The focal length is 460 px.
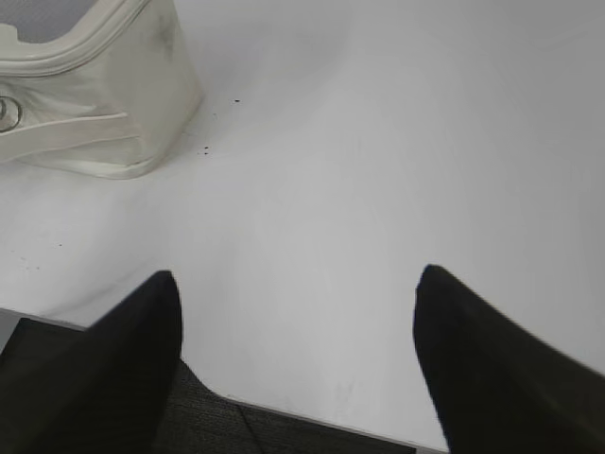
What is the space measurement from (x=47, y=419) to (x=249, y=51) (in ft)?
1.551

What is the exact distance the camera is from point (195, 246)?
0.376 metres

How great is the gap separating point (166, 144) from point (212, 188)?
6.0 cm

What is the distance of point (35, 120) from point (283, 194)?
194 millimetres

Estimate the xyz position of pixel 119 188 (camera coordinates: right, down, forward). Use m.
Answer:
(-0.162, -0.019, 0.409)

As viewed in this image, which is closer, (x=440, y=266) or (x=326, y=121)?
(x=440, y=266)

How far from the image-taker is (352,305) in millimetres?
343

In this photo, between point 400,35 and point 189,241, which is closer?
point 189,241

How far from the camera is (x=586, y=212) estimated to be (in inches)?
14.72

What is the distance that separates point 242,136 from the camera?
17.05 inches

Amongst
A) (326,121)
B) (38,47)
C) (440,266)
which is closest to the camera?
(38,47)

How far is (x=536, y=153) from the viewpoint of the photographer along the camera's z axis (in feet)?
1.331

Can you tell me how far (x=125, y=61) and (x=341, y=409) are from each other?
0.281m

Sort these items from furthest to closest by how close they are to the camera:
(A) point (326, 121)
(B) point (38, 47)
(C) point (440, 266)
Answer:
(A) point (326, 121) > (C) point (440, 266) > (B) point (38, 47)

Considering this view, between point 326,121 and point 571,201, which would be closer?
point 571,201

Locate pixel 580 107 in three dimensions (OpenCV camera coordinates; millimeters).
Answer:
(254, -94, 430)

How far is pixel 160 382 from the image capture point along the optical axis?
0.104 meters

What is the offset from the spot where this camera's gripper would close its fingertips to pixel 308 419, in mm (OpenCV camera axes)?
(4, 113, 186)

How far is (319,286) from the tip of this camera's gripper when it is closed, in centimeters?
23.4

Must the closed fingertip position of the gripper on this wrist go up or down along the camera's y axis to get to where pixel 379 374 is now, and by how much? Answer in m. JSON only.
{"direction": "down", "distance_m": 0.087}

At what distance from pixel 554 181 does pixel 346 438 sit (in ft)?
0.868

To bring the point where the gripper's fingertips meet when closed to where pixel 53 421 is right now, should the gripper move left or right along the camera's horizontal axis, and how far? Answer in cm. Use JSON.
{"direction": "left", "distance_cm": 3.2}

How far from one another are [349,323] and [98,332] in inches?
10.45

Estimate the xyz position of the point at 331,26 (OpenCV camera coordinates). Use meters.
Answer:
(0.029, -0.198, 0.506)

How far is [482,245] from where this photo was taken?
1.194 ft

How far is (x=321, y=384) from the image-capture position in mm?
317

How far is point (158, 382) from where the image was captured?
0.340 feet
